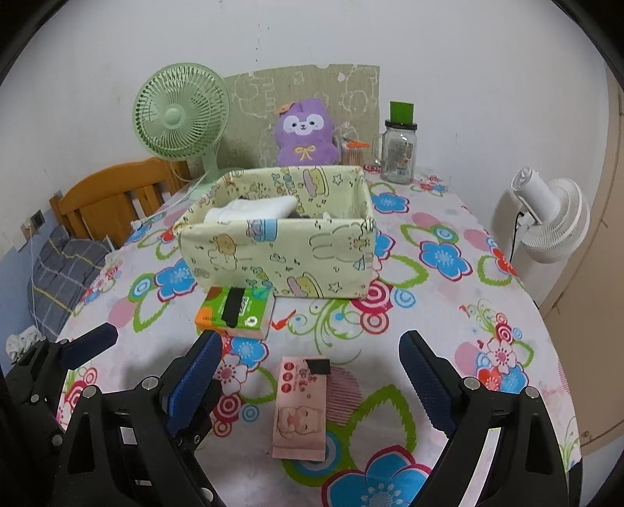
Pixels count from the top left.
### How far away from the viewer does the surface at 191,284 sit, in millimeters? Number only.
290

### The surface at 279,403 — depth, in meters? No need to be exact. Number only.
0.17

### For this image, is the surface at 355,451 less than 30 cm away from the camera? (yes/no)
yes

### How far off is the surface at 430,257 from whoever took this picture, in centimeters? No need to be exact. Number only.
30

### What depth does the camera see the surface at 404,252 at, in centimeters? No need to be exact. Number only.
31

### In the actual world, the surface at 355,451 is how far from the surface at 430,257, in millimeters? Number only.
253

